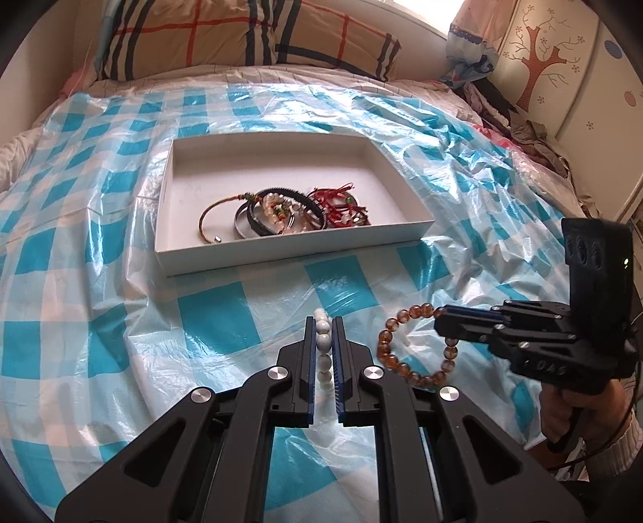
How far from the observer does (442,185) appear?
342mm

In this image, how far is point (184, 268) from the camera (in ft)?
0.603

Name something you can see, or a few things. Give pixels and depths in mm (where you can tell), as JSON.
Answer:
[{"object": "white bead bracelet", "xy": [323, 345]}, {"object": "blue-and-white checked plastic sheet", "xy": [209, 322], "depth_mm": 172}, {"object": "shallow white box", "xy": [281, 250], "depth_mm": 210}, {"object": "plaid pillow", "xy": [240, 36]}]

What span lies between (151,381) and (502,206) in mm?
579

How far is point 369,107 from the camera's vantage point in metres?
0.581

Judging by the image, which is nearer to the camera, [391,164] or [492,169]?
[391,164]

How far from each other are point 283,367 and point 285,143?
0.310 metres

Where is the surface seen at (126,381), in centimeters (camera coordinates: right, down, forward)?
(-13.7, 8.5, 12.0)

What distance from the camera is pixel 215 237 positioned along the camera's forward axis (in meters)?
0.215

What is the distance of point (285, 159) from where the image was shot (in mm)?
317

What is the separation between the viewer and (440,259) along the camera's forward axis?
0.895ft

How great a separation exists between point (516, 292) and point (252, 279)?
1.124 feet

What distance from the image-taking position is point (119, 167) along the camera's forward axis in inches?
9.83

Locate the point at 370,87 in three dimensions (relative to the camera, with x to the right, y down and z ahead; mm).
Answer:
(169, -585, 666)

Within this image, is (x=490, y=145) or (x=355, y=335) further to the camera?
(x=490, y=145)

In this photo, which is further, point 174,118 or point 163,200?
point 174,118

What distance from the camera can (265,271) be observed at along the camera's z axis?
21.0cm

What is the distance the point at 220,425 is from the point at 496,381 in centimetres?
22.6
